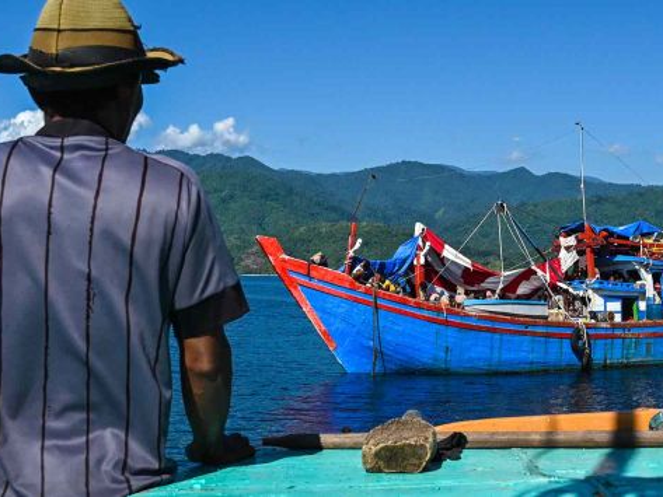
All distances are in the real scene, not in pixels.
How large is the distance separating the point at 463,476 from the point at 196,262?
1433 mm

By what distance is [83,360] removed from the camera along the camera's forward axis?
2.22 m

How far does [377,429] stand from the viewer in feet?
11.3

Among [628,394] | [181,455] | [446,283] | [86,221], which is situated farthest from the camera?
[446,283]

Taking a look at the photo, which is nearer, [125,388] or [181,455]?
[125,388]

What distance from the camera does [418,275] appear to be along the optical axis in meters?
28.4

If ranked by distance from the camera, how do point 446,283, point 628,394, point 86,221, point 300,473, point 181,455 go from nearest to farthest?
point 86,221 < point 300,473 < point 181,455 < point 628,394 < point 446,283

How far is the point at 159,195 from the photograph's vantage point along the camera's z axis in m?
2.20

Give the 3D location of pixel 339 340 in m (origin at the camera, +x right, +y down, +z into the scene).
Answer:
(0.26, 2.78, 27.33)

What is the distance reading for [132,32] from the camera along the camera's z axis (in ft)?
7.87

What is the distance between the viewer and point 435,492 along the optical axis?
2995 mm

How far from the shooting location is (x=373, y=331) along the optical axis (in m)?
26.5

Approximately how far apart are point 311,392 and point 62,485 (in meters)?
26.0

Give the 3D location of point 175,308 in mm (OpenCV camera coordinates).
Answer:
(-394, 153, 2327)

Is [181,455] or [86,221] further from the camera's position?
[181,455]

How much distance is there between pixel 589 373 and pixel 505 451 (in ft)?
90.5

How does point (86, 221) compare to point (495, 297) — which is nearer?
point (86, 221)

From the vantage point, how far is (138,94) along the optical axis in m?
2.49

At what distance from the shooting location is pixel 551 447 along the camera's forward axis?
12.3 feet

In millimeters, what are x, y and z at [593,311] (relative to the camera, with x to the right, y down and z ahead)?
(8994, 2166, 30793)

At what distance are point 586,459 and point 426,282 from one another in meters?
26.6

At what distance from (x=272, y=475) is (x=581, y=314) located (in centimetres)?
2848

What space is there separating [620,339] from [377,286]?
9.54 m
